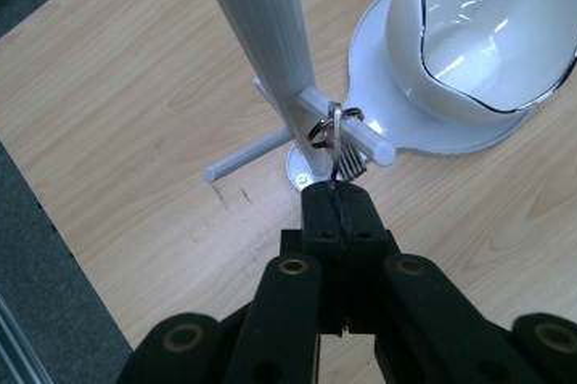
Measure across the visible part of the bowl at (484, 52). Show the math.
True span ≈ 12.6 cm
Opposite edges: (389, 61), (576, 61)
Span in the image = 576 - 389 = 187 px
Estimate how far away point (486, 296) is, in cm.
29.1
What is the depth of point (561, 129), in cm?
30.1
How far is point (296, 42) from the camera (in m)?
0.10
